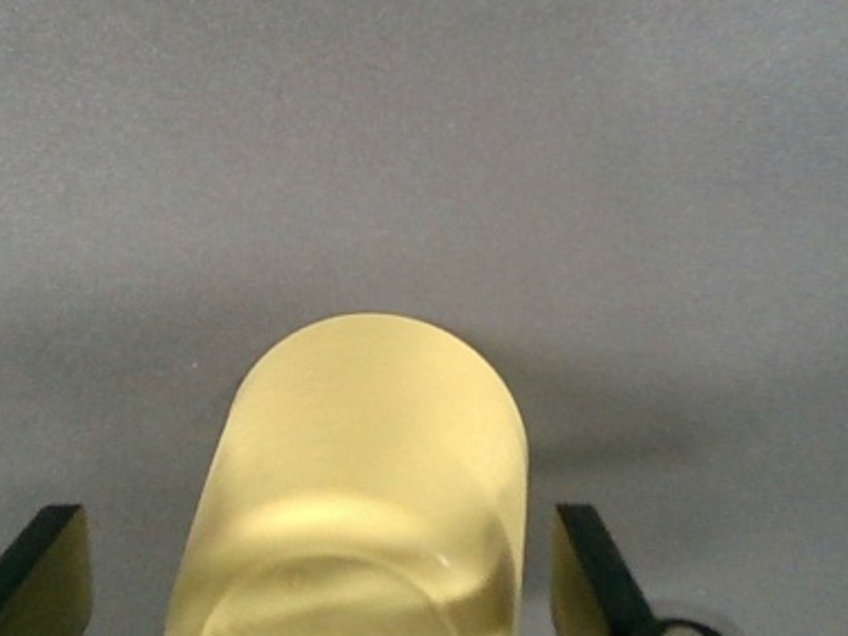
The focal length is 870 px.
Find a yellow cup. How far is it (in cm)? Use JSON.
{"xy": [340, 634], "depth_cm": 13.4}
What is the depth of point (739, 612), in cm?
21.7
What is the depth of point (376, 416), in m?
0.16
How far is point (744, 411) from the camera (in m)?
0.21
